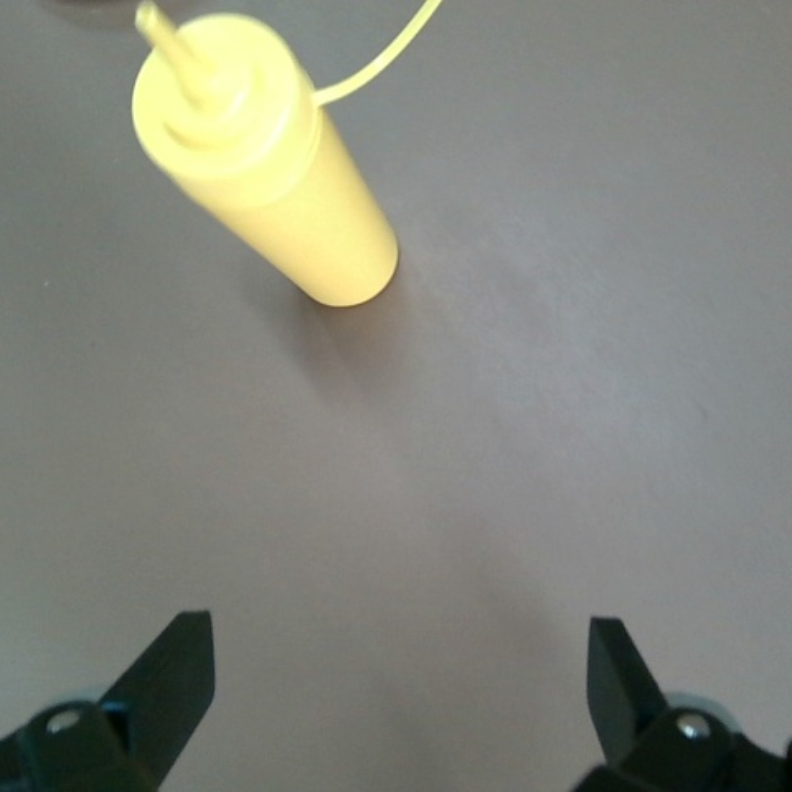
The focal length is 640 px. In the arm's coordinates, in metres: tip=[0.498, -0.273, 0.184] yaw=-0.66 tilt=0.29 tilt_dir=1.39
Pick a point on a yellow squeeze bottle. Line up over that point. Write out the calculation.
Yellow squeeze bottle: pixel (231, 119)
Spot straight below the gripper: (474, 554)
Error right in the image ≈ -0.061 m
Error up in the image ≈ 0.157 m
Image right, in the arm's axes = (cos(yaw), sin(yaw)) = (cos(-0.66), sin(-0.66)) = (0.790, -0.613)
Image up, in the arm's axes = (-sin(yaw), cos(yaw)) = (0.613, 0.790)
Move = error right · image right + error up · image up = -0.061 · (0.790, -0.613) + 0.157 · (0.613, 0.790) = (0.048, 0.161) m
Goal = tip + move = (0.498, -0.273) + (0.048, 0.161) = (0.546, -0.112) m
Distance to move = √(0.048² + 0.161²) = 0.168 m
Lined up before moving (within 0.02 m)? 0.168 ≥ 0.02, so no
